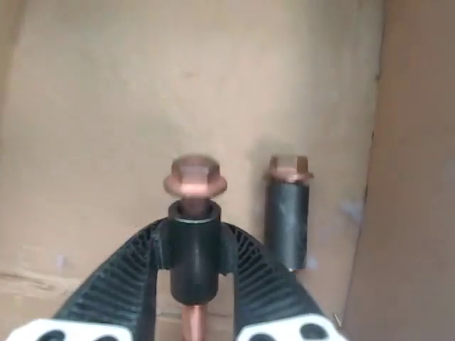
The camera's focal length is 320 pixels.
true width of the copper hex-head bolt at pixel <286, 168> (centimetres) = 1.8
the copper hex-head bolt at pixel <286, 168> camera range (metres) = 0.142
